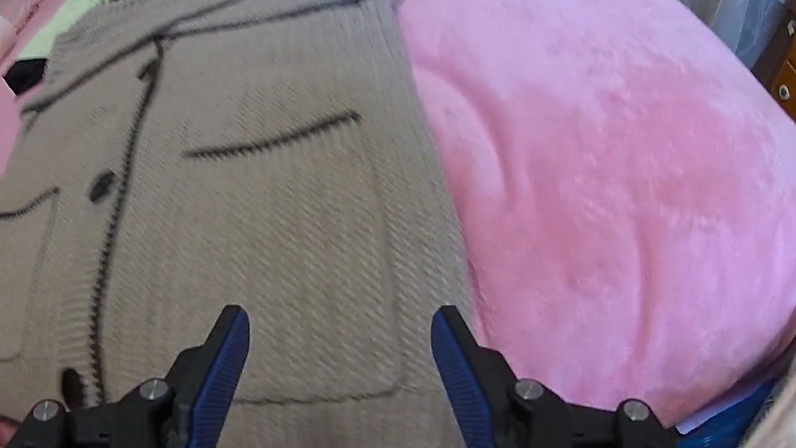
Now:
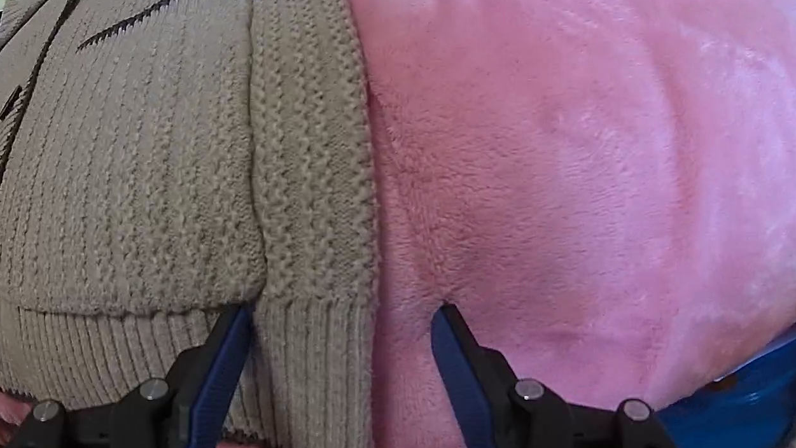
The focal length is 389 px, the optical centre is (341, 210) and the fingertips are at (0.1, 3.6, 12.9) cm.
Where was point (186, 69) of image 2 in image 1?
[330, 220]
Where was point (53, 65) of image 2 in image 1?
[152, 161]
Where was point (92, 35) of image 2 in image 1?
[202, 147]
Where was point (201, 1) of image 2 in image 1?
[325, 153]
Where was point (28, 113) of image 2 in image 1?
[133, 206]
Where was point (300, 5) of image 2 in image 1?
[416, 183]
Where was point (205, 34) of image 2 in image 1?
[339, 190]
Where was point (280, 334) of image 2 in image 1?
[415, 412]
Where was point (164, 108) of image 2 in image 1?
[317, 252]
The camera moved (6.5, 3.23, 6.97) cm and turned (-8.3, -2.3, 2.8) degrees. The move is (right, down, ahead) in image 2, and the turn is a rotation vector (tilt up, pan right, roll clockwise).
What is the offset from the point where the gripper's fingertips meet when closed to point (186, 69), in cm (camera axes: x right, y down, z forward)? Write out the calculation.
In image 1: (330, 220)
Lens distortion: too large to triangulate
Estimated depth ~ 14.2 cm
Right of the camera ~ -6.3 cm
Down from the camera ~ -5.7 cm
From the fingertips = (right, down, depth) - fingertips = (-6.3, -5.7, 14.2) - (0.1, 3.6, 12.9) = (-6.4, -9.3, 1.3) cm
Would the fingertips close on that exact spot? no
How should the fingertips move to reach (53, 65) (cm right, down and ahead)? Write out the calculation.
In image 1: (152, 161)
Lens distortion: too large to triangulate
Estimated depth ~ 20.3 cm
Right of the camera ~ -20.2 cm
Down from the camera ~ -10.2 cm
From the fingertips = (right, down, depth) - fingertips = (-20.2, -10.2, 20.3) - (0.1, 3.6, 12.9) = (-20.3, -13.8, 7.4) cm
Would the fingertips close on that exact spot? no
